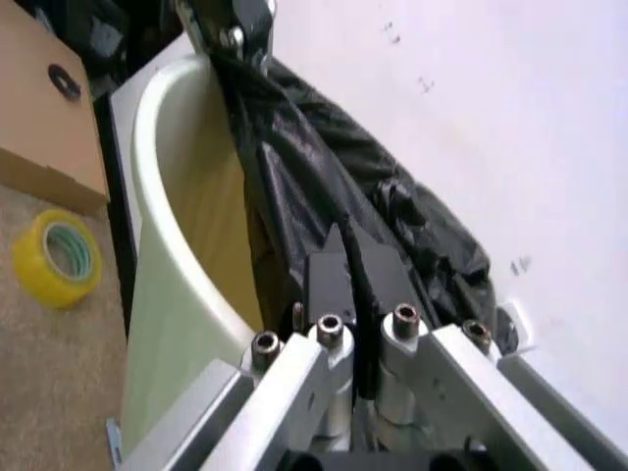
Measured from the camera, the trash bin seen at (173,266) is 131mm away.
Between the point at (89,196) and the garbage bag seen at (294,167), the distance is 607mm.
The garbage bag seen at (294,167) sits 186mm from the camera.
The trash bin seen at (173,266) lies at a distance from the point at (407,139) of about 506mm.
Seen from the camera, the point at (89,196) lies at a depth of 620mm.
